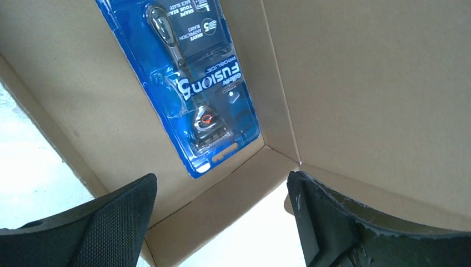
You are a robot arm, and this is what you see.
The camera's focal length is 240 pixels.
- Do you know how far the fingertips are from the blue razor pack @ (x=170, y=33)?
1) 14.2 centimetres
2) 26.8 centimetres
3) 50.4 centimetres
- 1) 14.2 centimetres
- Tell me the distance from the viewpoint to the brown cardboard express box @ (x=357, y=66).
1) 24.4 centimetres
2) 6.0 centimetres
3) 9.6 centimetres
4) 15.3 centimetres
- 4) 15.3 centimetres
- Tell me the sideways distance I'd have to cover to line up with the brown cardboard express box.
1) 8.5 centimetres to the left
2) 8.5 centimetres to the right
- 2) 8.5 centimetres to the right
